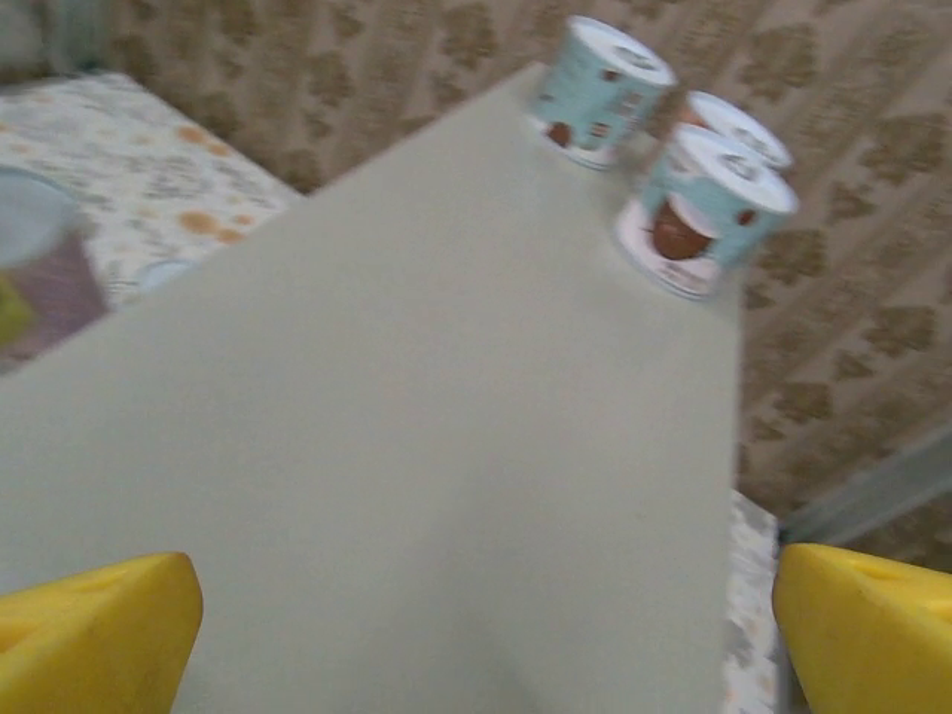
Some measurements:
If the gripper swept sideways toward the teal-labelled can at [603, 88], which of its sides, right or left, would the gripper reach first, as seen from the camera?
=> Left.
If an outpainting tool extended the scene outward past the teal-labelled can at [603, 88], away from the pink-labelled can at [51, 283], which border would grow, left or right?
=> Right.
From the camera's view, is it false that the pink-labelled can at [51, 283] is to the right of the gripper?
=> Yes.
